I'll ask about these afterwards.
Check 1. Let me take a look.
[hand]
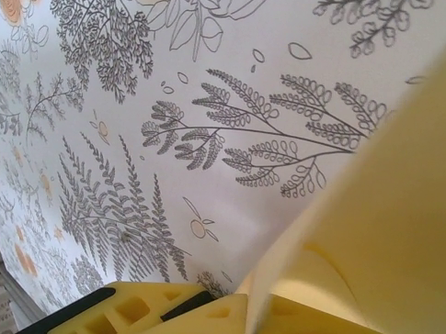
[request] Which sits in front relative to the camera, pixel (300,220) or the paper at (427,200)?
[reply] paper at (427,200)
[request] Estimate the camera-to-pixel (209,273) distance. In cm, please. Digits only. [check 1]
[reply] 14.6
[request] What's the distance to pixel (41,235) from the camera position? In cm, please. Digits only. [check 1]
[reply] 33.4
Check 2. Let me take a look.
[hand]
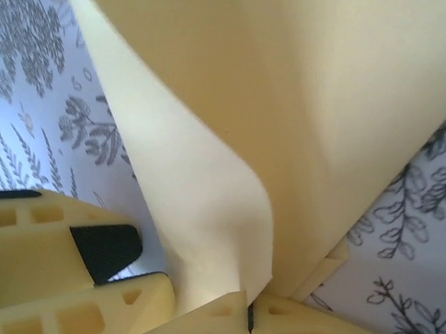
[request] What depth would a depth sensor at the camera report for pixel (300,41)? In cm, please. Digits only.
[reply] 6.1
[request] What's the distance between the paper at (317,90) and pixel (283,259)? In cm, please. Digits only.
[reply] 3.8
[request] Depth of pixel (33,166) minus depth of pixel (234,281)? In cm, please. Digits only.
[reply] 10.3
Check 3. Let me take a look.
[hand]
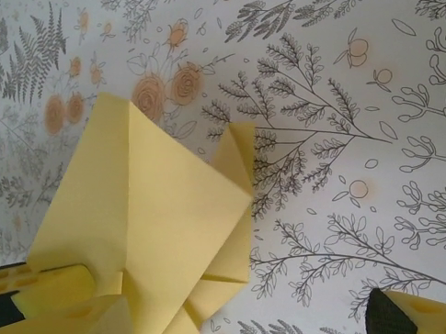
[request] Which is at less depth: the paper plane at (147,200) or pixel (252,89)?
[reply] paper plane at (147,200)
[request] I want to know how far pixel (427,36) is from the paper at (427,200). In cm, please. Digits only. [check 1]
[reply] 3.5
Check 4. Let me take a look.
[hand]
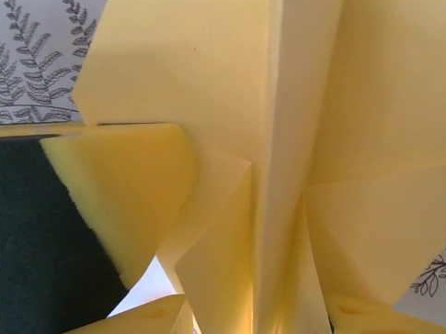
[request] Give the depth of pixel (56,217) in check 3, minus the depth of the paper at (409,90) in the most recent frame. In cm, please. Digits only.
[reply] 10.1
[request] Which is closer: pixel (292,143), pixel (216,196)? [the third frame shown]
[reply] pixel (216,196)
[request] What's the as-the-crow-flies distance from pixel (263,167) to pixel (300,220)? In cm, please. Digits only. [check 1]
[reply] 1.9
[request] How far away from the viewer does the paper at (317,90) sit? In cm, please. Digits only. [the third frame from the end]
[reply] 6.1
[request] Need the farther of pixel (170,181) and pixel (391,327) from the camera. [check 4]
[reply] pixel (170,181)
